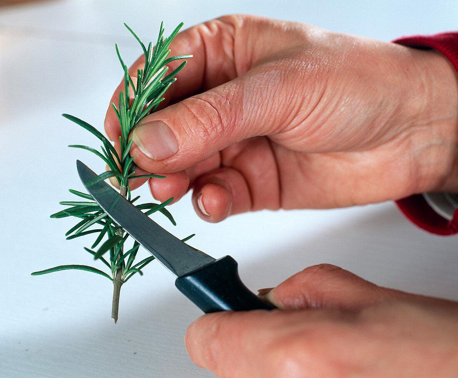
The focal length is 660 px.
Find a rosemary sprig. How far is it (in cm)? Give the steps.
Pixel: (120, 169)
Endpoints: (111, 316), (162, 22)
Span in pixels = sqrt((162 - 111)^2 + (316 - 22)^2) = 298 px
Actual span ≈ 12.9 cm
Distance from the camera = focal length * actual span / span in pixels = 660 * 12.9 / 298 = 28.6 cm
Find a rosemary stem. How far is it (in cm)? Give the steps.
Pixel: (118, 271)
Endpoints: (115, 322), (123, 185)
Span in pixels = sqrt((123 - 115)^2 + (322 - 185)^2) = 137 px
Actual span ≈ 5.9 cm
Distance from the camera = focal length * actual span / span in pixels = 660 * 5.9 / 137 = 28.4 cm
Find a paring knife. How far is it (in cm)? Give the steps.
Pixel: (178, 255)
Endpoints: (76, 166), (271, 309)
Span in pixels = sqrt((271 - 76)^2 + (309 - 166)^2) = 242 px
Actual span ≈ 9.6 cm
Distance from the camera = focal length * actual span / span in pixels = 660 * 9.6 / 242 = 26.2 cm
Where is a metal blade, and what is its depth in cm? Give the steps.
Pixel: (143, 227)
Endpoints: (76, 166), (195, 269)
Span in pixels = sqrt((195 - 76)^2 + (269 - 166)^2) = 157 px
Actual span ≈ 6.4 cm
Distance from the camera = focal length * actual span / span in pixels = 660 * 6.4 / 157 = 26.9 cm
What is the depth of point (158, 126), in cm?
29.1
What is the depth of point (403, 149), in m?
0.399
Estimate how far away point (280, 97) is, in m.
0.325
